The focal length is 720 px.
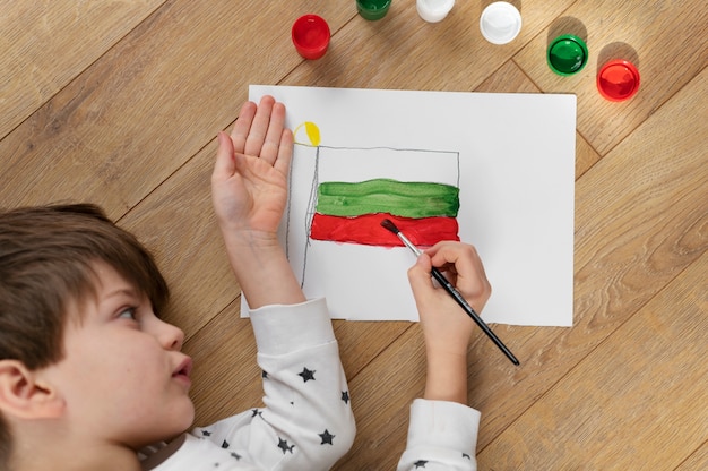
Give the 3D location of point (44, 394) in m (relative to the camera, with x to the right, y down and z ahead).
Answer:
(-0.32, 0.16, 0.73)

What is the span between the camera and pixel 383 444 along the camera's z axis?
3.02 feet

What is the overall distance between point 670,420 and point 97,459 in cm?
69

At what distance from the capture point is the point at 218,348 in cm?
94

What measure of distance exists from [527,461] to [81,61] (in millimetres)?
781

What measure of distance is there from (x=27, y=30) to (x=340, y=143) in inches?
17.5

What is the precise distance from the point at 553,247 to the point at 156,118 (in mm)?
546

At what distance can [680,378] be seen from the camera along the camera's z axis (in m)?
0.91

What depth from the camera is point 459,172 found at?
937 millimetres

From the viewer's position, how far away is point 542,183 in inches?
36.7

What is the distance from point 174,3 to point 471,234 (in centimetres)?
50

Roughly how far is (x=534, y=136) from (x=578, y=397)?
0.34m

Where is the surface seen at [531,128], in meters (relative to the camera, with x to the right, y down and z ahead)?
(0.23, -0.14, 0.94)

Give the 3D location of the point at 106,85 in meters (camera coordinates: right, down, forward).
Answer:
(-0.33, -0.20, 0.96)

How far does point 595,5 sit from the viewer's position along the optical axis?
954mm

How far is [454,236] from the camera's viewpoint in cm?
93

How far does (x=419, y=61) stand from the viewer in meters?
0.95

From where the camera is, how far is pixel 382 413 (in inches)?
36.4
